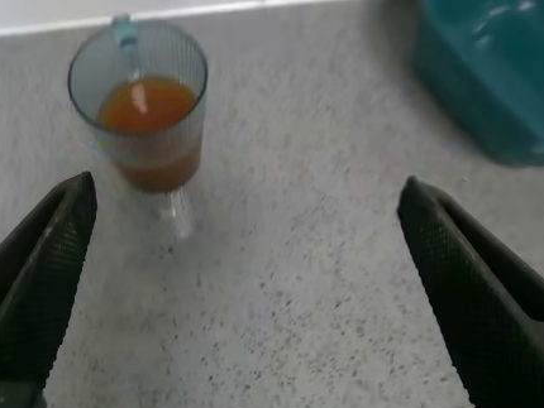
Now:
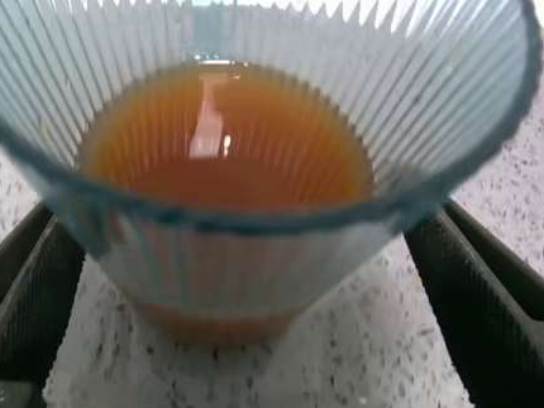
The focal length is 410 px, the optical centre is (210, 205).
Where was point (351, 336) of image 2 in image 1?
[220, 177]
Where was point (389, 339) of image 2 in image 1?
[236, 175]
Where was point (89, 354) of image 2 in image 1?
[114, 204]
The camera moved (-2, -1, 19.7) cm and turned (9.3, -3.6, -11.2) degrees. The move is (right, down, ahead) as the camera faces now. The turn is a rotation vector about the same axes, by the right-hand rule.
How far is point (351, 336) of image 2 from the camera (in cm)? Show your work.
In image 1: (220, 177)
Lens distortion: small
With the camera's turn undone = (220, 177) rotated by (-9.3, 3.6, 11.2) degrees = (245, 248)
Shift in x = 245 − 351 = -106 px
Pixels from centre = 245 − 210 = 35 px
Depth = (focal length × move right − pixels from centre × move ahead) / shift = (410 × (-2) − 35 × 19.7) / (-106) = (-820 − 689.5) / (-106) = -1509.5 / (-106) = 14.2 cm
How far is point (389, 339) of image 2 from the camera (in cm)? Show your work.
In image 1: (236, 175)
Lens distortion: small
With the camera's turn undone = (236, 175) rotated by (-9.3, 3.6, 11.2) degrees = (261, 250)
Shift in x = 261 − 389 = -128 px
Pixels from centre = 261 − 210 = 51 px
Depth = (focal length × move right − pixels from centre × move ahead) / shift = (410 × (-2) − 51 × 19.7) / (-128) = (-820 − 1004.7) / (-128) = -1824.7 / (-128) = 14.3 cm
